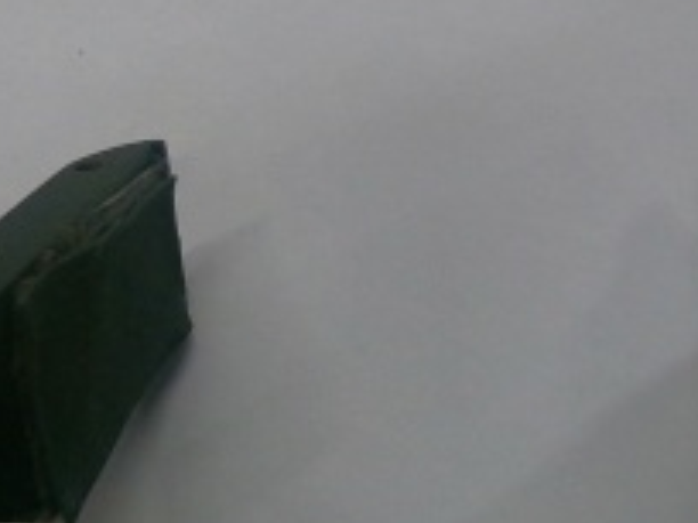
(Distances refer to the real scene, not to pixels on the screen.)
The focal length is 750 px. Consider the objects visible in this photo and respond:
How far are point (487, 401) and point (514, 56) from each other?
0.062m

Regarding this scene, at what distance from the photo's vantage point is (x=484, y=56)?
12.5 cm

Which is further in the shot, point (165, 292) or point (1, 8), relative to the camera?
point (1, 8)

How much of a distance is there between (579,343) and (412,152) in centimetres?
4.0

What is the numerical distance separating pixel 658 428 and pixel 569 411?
11 mm

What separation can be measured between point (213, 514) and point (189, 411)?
13 millimetres

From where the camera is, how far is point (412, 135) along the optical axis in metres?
0.118

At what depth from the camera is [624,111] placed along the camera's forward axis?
0.386ft

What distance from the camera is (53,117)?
12.5cm

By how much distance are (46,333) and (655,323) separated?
75 mm

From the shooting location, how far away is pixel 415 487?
0.092m

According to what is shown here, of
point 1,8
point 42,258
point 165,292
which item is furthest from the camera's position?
point 1,8

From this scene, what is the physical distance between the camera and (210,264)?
0.359 feet

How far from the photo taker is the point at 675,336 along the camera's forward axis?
9.8cm

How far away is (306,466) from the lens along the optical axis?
0.095m

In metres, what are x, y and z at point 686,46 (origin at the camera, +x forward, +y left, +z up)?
(0.124, -0.060, 0.038)

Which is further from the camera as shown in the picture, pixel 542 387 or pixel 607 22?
pixel 607 22

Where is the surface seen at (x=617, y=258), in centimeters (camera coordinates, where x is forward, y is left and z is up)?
(10.5, -3.9, 0.0)

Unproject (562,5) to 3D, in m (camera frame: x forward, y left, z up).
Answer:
(0.130, -0.039, 0.047)

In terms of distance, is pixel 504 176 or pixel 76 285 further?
pixel 504 176

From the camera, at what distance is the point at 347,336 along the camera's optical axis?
0.102 m

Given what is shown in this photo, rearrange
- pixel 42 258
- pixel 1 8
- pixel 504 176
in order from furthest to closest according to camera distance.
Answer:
pixel 1 8 > pixel 504 176 > pixel 42 258
